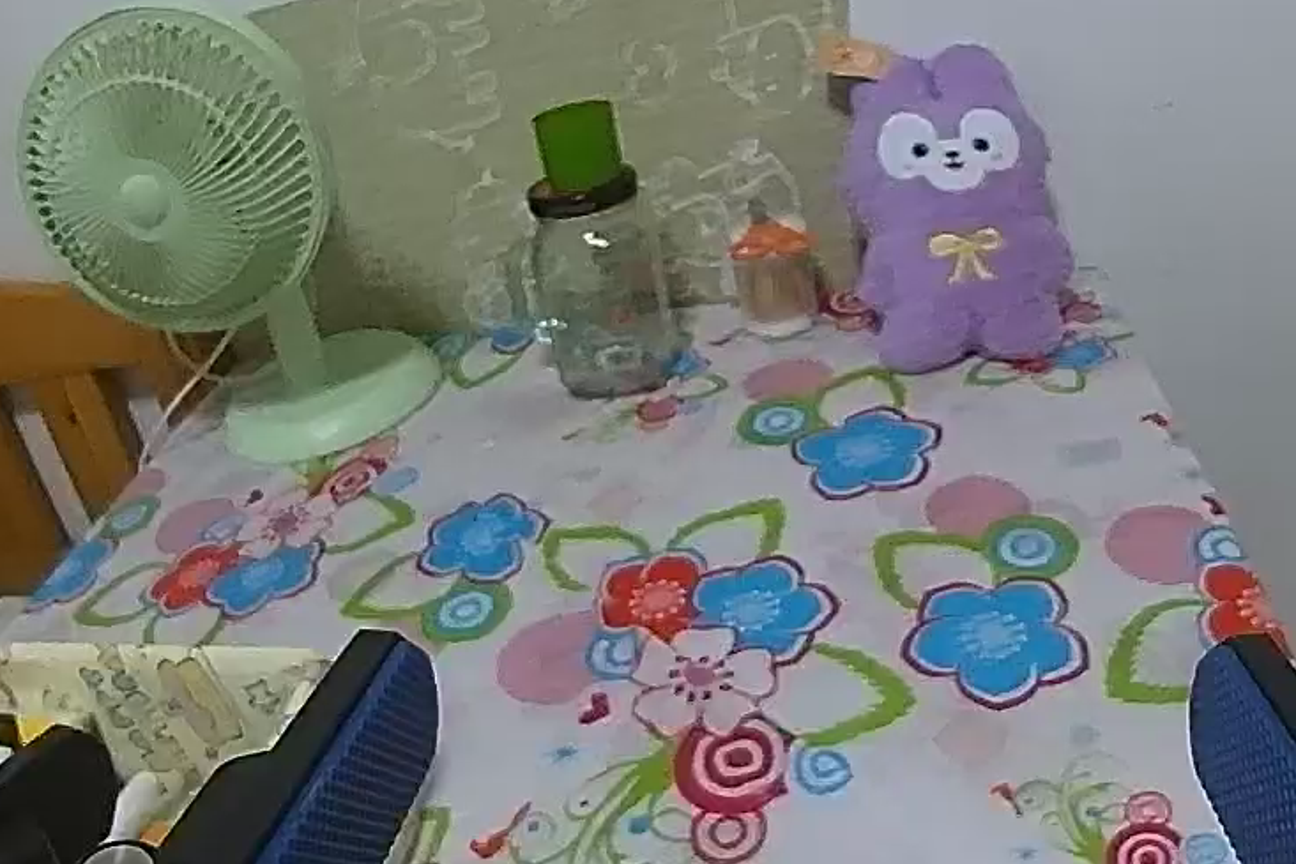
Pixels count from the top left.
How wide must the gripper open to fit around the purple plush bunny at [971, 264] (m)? Roughly 0.123 m.
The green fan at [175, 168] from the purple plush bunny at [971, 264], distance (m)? The distance is about 0.482 m.
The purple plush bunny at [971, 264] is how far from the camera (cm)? It's about 66.4 cm away.
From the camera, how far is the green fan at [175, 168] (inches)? About 21.5 in.
